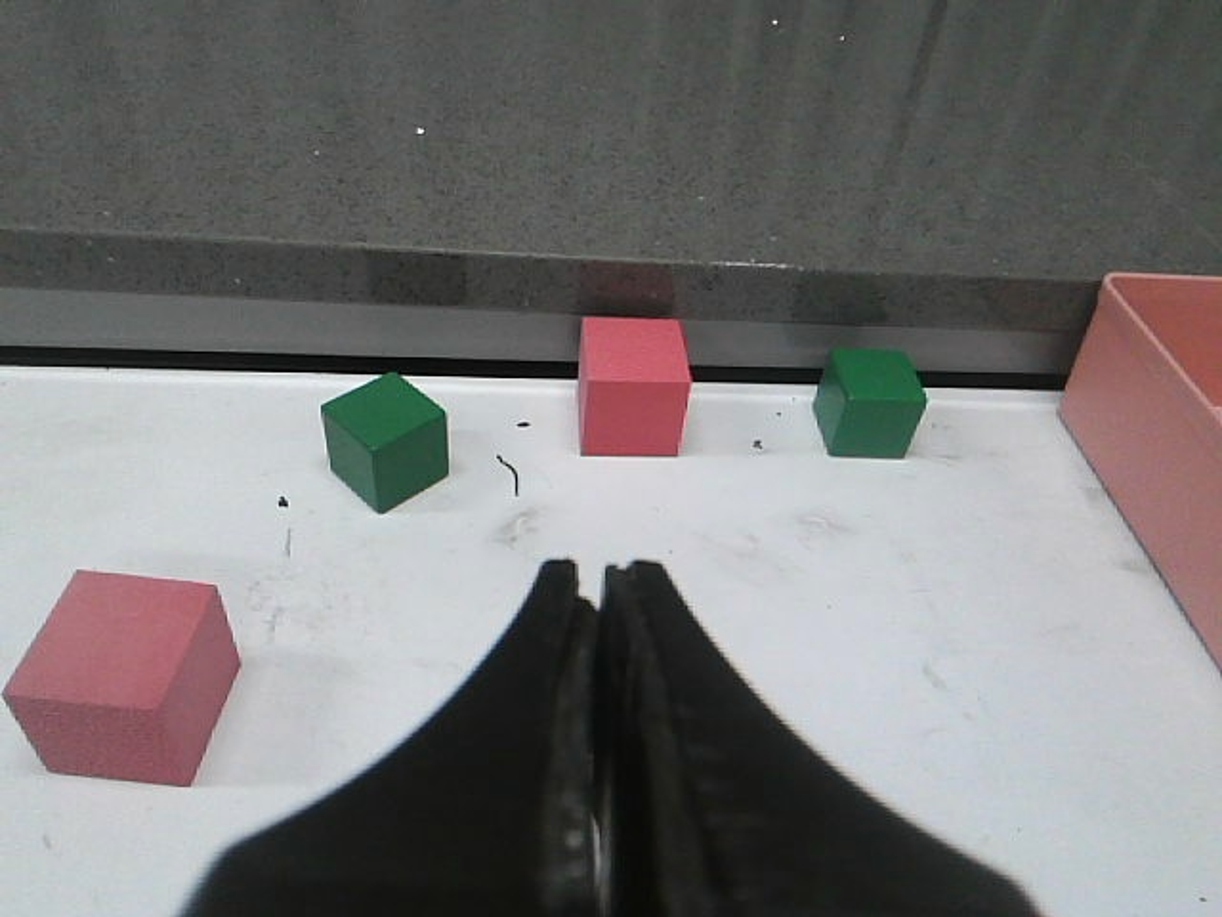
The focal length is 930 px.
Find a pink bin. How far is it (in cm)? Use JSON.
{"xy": [1142, 392], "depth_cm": 53.1}
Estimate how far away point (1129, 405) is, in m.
0.543
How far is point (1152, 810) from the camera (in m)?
0.420
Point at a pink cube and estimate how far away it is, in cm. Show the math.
Pixel: (117, 692)
Edges: (20, 665), (227, 689)
Span in the image = sqrt((227 - 20)^2 + (689 - 665)^2) = 208 px
Actual span ≈ 8.1 cm
Distance from the camera = focal length * actual span / span in the image = 930 * 8.1 / 208 = 36.2 cm
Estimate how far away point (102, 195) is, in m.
0.542
